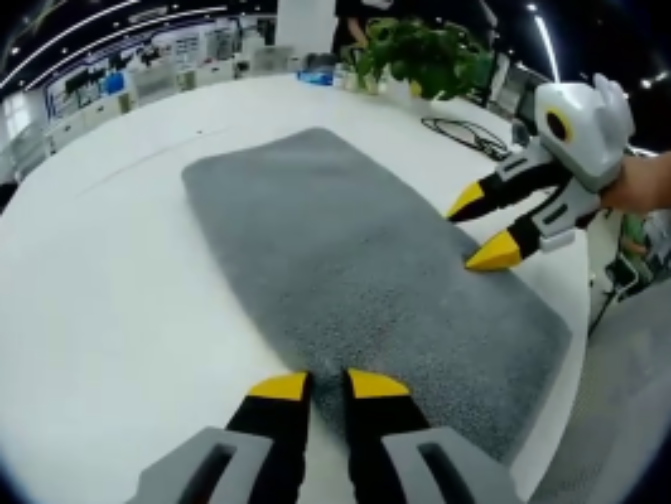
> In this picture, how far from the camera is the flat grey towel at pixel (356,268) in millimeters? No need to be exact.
About 160 millimeters.
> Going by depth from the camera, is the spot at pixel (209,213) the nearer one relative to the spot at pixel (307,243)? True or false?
false
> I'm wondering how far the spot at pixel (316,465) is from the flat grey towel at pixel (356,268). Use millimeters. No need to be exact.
Best guess: 122 millimeters.
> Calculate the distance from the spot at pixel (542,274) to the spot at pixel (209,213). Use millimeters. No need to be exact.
I get 359 millimeters.
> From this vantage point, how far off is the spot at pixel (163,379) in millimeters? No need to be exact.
That's 107 millimeters.
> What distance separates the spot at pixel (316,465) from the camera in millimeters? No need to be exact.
91 millimeters.
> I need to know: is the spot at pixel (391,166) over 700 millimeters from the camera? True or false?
false
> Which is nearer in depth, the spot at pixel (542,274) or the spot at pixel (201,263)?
The spot at pixel (201,263) is closest.
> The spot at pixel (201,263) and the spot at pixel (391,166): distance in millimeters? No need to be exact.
Straight line: 256 millimeters.
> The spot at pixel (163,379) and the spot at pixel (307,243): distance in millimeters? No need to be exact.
About 135 millimeters.
